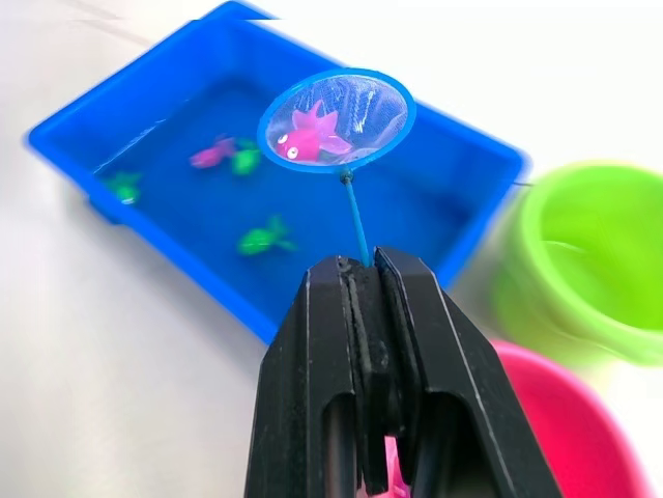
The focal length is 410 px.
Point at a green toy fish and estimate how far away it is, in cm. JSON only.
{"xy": [244, 160], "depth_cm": 30.9}
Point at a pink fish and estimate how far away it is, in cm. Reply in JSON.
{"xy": [314, 135], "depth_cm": 19.5}
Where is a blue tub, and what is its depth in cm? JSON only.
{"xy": [205, 83], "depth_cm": 35.2}
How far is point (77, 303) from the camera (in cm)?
27.5
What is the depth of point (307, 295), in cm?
6.9
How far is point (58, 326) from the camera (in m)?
0.268
